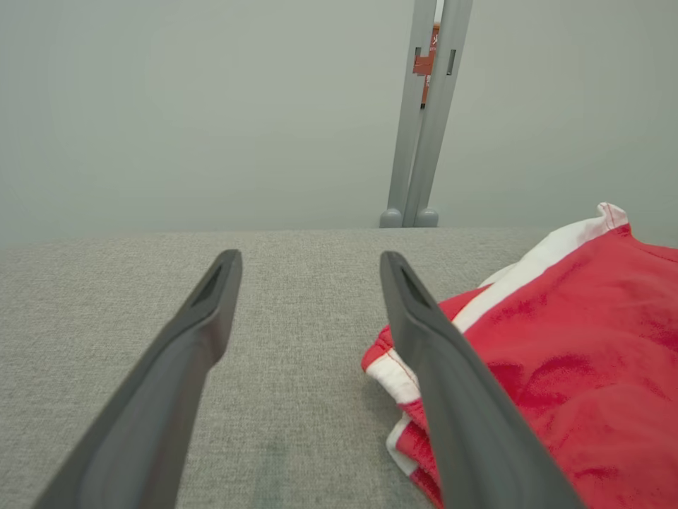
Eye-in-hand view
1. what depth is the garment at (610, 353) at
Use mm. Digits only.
160
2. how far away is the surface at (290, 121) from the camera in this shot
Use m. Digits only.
0.536
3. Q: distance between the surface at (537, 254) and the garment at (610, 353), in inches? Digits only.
3.4
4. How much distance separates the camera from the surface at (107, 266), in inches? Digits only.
10.2
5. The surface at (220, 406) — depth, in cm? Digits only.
16.5
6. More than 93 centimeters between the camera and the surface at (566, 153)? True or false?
false
